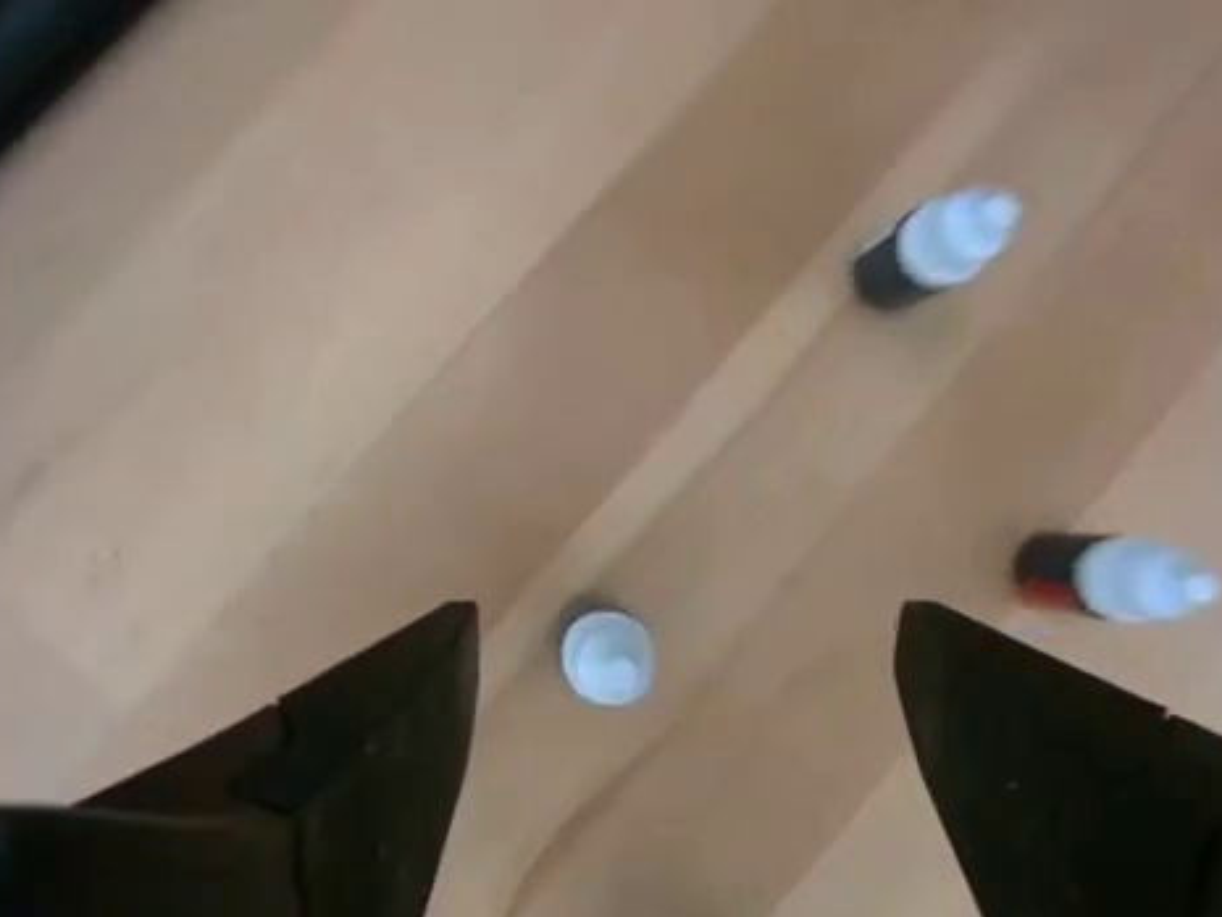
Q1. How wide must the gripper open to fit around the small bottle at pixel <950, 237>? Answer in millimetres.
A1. About 19 millimetres.

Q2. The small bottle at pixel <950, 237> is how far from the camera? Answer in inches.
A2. That's 7.0 inches.

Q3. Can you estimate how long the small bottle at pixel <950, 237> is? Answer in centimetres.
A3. around 4.0 centimetres

